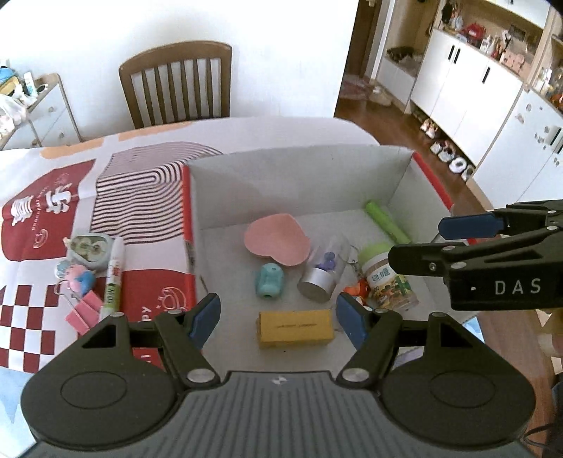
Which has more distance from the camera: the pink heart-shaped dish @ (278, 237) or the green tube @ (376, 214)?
The green tube
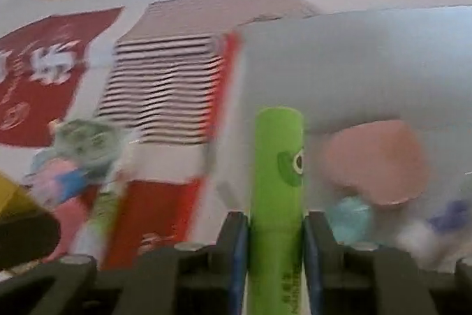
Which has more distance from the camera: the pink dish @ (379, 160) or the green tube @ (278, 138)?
The pink dish
